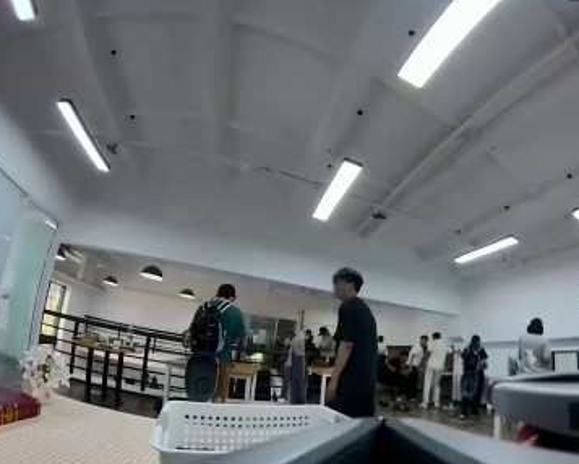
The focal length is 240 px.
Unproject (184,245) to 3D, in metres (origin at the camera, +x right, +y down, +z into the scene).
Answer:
(-1.656, 0.169, 4.005)

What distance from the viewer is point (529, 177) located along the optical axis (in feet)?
7.185

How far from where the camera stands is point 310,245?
4327mm

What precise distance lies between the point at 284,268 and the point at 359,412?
2.929 metres

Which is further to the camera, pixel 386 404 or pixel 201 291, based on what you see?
pixel 201 291

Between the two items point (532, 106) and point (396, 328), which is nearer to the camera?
point (532, 106)

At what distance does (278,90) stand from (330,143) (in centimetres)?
89.2

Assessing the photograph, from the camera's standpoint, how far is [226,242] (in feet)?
13.545

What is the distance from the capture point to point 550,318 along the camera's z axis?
2.326 meters

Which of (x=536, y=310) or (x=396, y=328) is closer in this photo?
(x=536, y=310)

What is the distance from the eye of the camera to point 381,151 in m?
3.002

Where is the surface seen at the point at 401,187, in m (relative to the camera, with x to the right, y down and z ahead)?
(1.452, -0.659, 3.123)

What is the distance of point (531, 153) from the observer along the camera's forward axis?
195.8cm

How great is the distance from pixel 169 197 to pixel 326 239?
108.36 inches

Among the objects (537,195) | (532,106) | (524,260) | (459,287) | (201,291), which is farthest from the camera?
(201,291)

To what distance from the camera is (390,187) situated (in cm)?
345.7

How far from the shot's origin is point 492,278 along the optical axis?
377.8cm

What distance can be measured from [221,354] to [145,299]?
4736mm

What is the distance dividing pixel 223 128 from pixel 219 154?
541 millimetres

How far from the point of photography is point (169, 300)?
604.2 cm

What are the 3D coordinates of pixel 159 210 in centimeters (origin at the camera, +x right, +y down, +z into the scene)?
(-211.9, -41.2, 417.5)

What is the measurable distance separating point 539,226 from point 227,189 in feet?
17.186

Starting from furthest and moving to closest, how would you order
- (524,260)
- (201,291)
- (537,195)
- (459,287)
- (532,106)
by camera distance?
(201,291) > (459,287) > (524,260) > (537,195) > (532,106)
